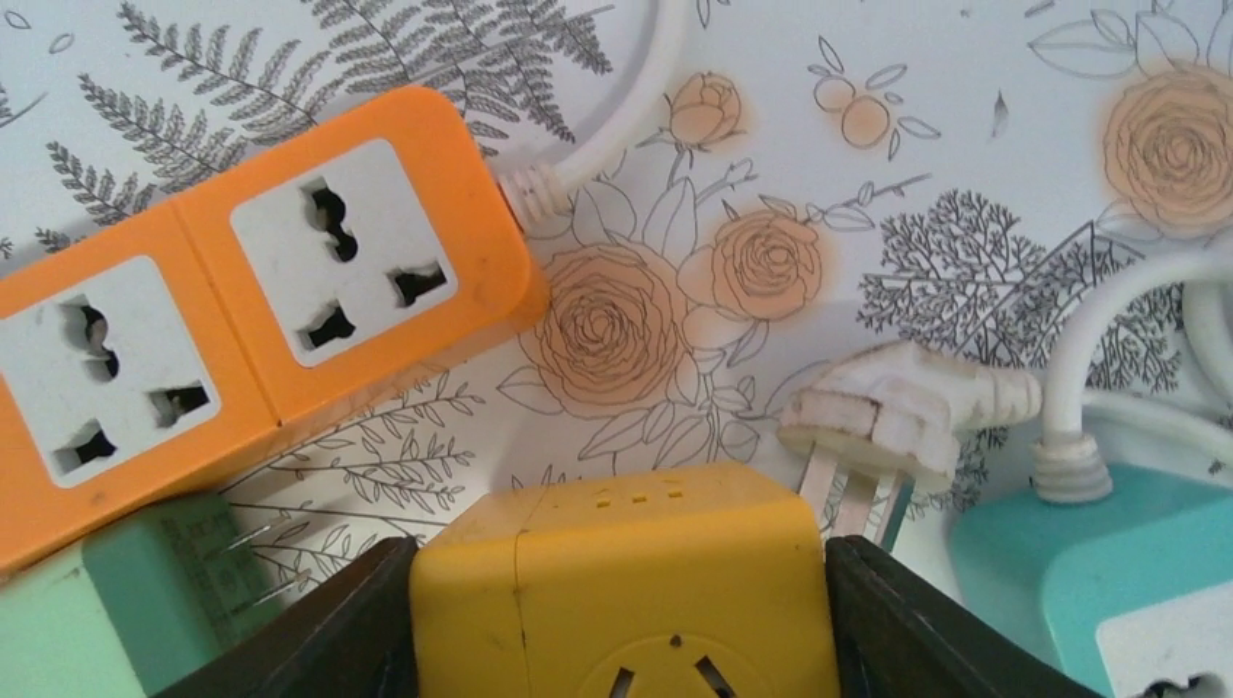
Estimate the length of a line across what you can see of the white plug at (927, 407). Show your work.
Real size ≈ 4.6 cm
Endpoints: (807, 468), (1003, 369)
Size in the image = √((1003 - 807)² + (468 - 369)²) = 220 px
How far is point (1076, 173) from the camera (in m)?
0.150
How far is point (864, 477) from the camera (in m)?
0.138
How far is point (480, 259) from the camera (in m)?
0.117
